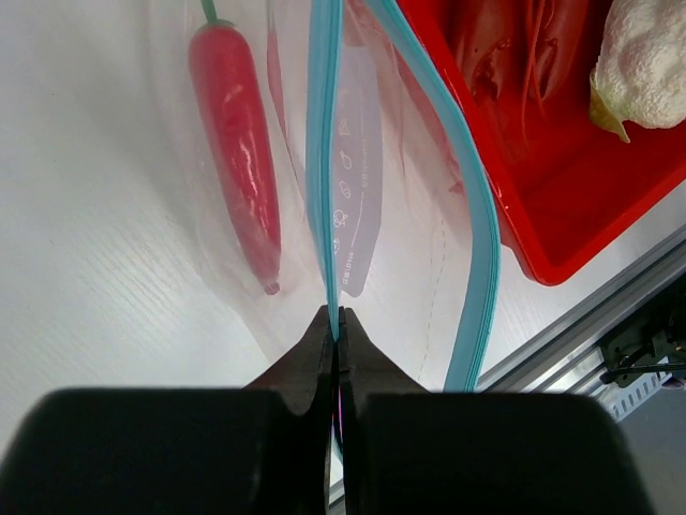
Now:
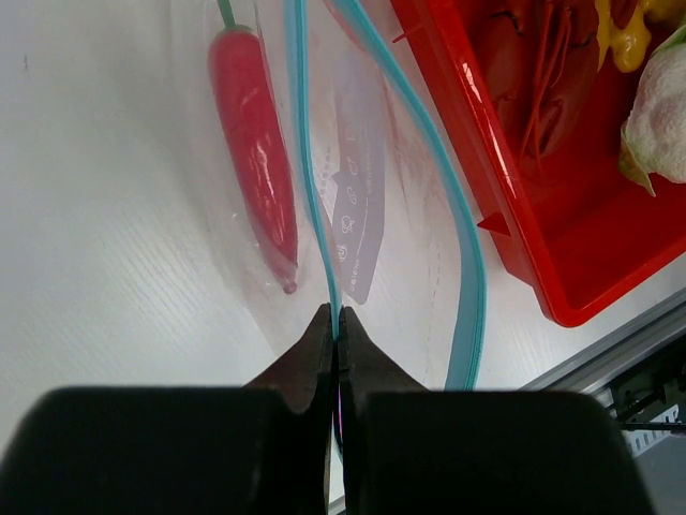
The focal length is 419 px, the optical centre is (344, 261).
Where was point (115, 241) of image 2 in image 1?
[65, 240]
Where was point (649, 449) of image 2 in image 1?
[642, 403]
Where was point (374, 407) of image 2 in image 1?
on the gripper
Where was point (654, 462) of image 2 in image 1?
[648, 417]
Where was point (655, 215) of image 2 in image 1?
[631, 163]
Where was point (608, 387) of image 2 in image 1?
[597, 346]
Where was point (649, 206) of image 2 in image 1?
[624, 155]
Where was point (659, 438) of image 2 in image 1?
[651, 391]
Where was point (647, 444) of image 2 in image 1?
[640, 399]
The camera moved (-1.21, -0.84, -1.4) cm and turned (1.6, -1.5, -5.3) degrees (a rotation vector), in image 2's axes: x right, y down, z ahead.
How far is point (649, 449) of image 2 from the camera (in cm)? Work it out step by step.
Same point in image 1: (642, 403)
Lens distortion: small
With the camera's turn undone = (642, 403) rotated by (-1.6, 1.5, 5.3) degrees = (647, 447)
Shift in x = 647 − 649 = -2 px, too small to triangulate
Estimated depth ≈ 47.0 cm
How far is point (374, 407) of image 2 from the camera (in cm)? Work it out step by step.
Same point in image 1: it moves with the camera, so can't triangulate
Estimated depth ≈ 3.8 cm
